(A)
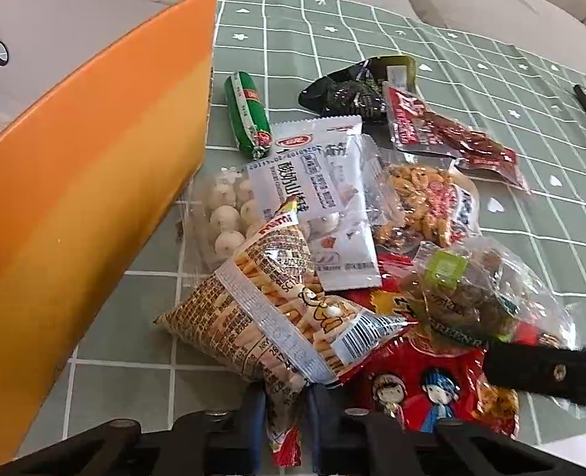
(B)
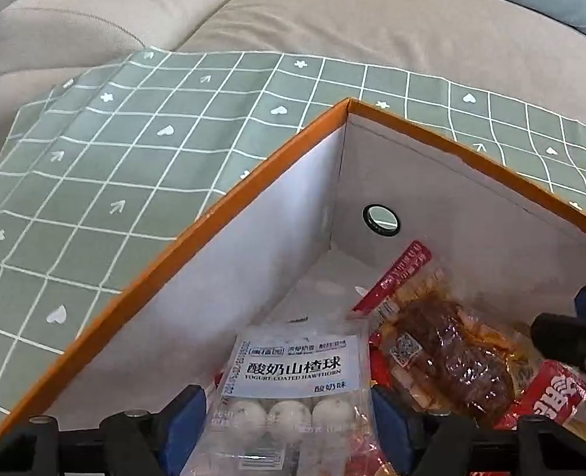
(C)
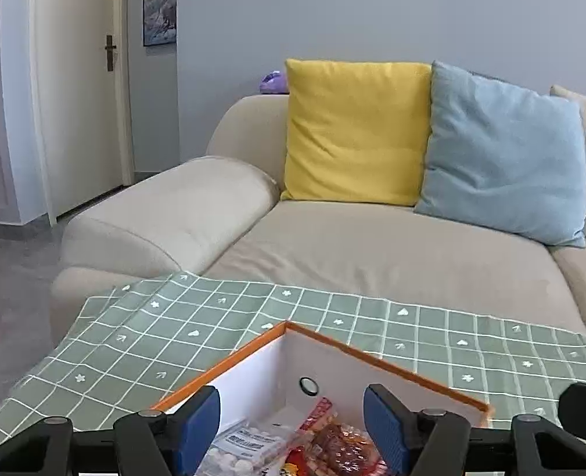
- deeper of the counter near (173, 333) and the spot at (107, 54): The spot at (107, 54)
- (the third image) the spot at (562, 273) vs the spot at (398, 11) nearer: The spot at (562, 273)
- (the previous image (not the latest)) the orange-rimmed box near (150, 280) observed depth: 14cm
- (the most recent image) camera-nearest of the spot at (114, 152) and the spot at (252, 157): The spot at (252, 157)
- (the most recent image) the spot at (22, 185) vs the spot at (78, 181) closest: The spot at (22, 185)
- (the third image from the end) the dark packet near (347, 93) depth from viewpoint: 30cm
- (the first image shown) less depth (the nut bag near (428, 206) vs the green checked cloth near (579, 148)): The nut bag
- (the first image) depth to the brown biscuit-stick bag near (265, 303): 15cm
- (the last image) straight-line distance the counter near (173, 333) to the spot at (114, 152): 247cm
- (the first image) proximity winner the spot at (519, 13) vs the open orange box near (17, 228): The open orange box near (17, 228)
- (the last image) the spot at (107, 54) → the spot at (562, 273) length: 275cm
